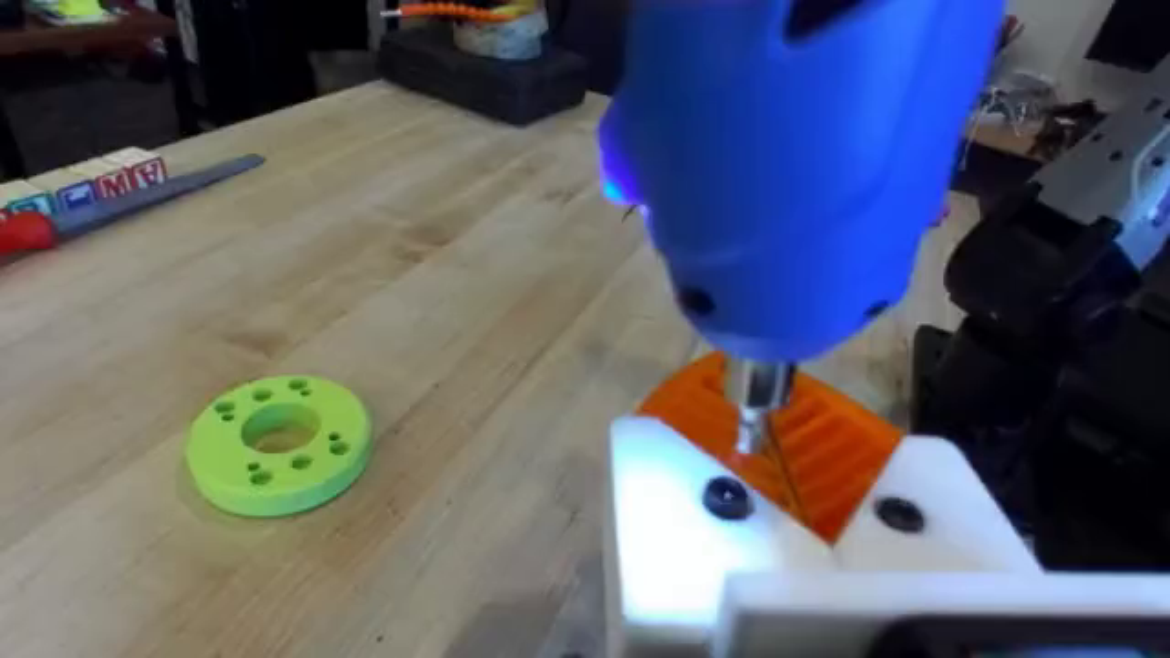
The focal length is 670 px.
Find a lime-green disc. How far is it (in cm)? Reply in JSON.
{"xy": [278, 441], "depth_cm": 36.0}
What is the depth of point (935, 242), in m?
0.708
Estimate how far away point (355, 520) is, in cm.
33.1
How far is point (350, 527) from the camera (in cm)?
32.8
